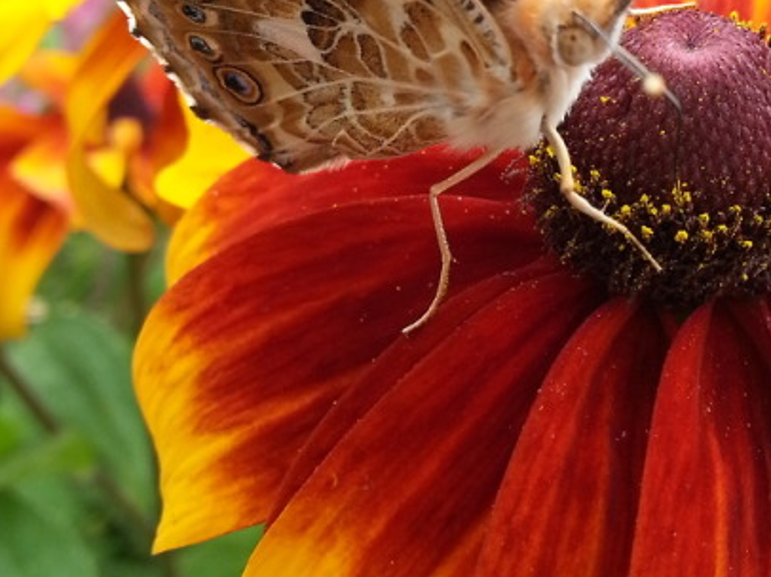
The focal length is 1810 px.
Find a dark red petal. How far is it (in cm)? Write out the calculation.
Location: (291, 340)
Opposite edges: (162, 458), (488, 200)
Apparent size = sqrt((488 - 162)^2 + (458 - 200)^2) = 416 px
Actual size ≈ 2.5 cm
Distance from the camera = focal length * actual size / apparent size = 1810 * 2.5 / 416 = 10.9 cm
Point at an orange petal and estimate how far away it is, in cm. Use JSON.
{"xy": [737, 570], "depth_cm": 9.3}
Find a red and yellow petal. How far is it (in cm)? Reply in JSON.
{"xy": [380, 545], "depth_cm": 9.8}
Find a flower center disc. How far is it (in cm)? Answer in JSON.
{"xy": [703, 162], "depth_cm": 10.8}
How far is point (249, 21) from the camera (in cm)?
11.6
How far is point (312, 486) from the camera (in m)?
0.10
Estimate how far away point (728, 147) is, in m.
0.11
